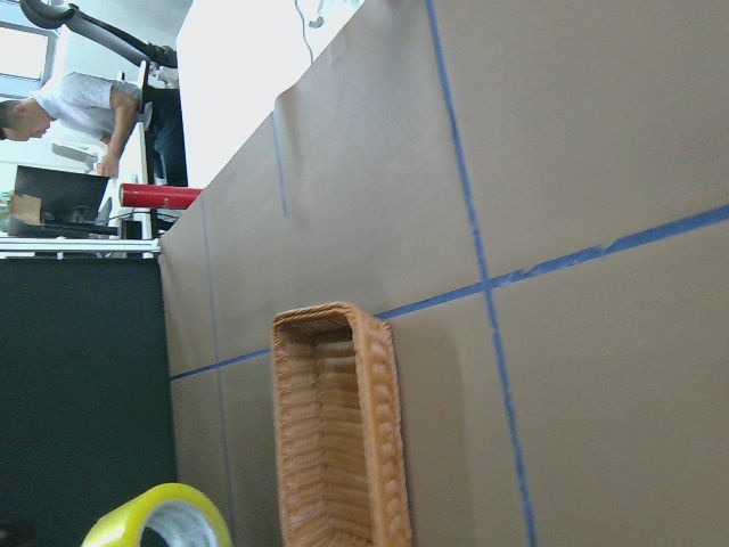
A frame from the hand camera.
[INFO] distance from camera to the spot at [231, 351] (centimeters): 109.8
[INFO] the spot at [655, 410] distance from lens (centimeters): 39.6
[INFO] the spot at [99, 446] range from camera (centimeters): 134.8
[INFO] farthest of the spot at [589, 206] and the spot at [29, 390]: spot at [29, 390]
